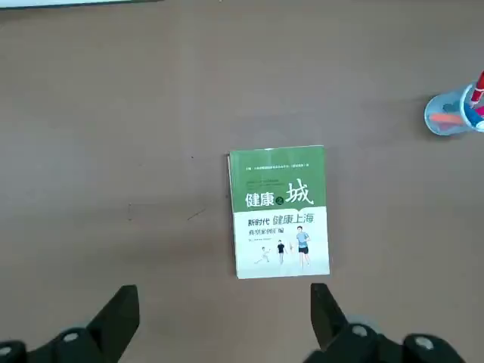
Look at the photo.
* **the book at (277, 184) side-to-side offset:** Right: 2.8 in
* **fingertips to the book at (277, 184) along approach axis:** 15.3 in
